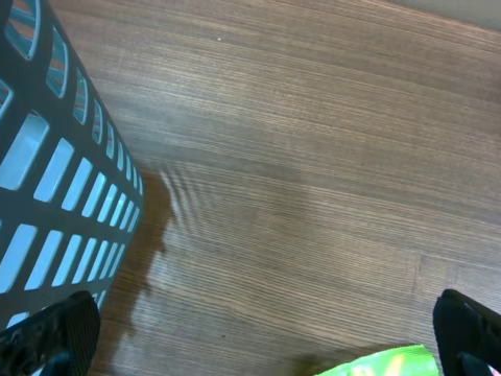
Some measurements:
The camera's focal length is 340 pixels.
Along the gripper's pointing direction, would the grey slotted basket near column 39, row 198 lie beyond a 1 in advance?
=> yes
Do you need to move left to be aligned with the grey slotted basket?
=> yes
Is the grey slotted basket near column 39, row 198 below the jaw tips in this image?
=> no
